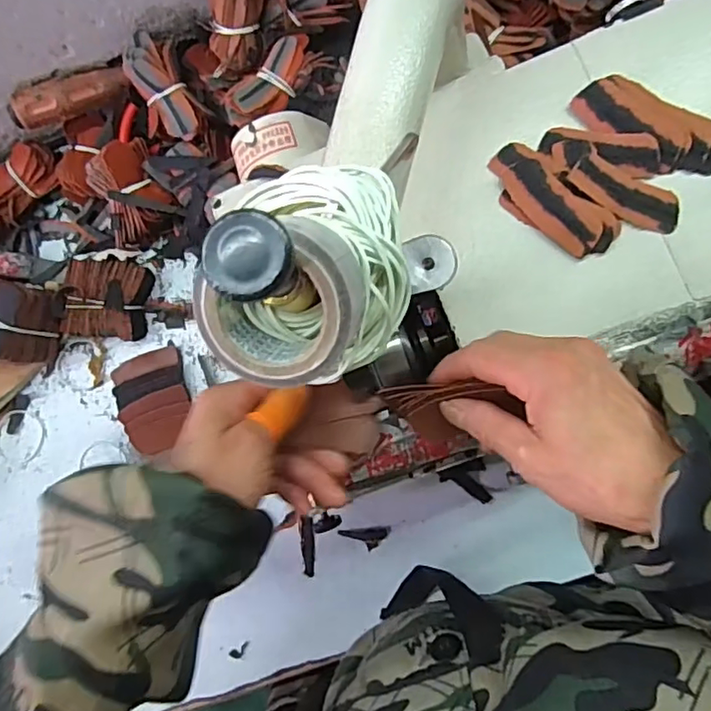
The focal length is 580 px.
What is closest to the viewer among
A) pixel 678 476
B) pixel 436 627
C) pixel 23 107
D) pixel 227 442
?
pixel 678 476

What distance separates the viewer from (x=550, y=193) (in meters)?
0.34

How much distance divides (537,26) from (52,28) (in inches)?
14.67

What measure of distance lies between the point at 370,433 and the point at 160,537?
14.1 cm

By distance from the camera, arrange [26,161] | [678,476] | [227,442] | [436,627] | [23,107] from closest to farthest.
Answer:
[678,476] → [227,442] → [436,627] → [23,107] → [26,161]

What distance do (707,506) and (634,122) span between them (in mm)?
222

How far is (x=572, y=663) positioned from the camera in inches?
10.71

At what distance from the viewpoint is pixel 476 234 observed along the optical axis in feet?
1.16

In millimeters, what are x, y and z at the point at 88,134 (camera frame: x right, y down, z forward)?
(-244, -201, 506)

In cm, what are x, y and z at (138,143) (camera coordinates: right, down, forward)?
(-19.3, -18.8, 49.6)

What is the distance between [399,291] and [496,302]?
6.91 inches

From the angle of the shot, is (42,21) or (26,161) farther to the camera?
(26,161)

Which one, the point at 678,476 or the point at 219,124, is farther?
the point at 219,124

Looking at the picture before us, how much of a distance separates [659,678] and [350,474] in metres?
0.18

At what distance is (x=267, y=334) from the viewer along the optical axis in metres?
0.18

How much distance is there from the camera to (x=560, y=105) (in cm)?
34.8

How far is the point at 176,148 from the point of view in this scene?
478mm

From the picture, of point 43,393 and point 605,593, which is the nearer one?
point 605,593

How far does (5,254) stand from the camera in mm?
539

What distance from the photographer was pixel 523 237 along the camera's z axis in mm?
348

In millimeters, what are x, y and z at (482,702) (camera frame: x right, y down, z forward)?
(61, 167, 293)

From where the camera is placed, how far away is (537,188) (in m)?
0.34

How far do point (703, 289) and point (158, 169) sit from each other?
0.42m
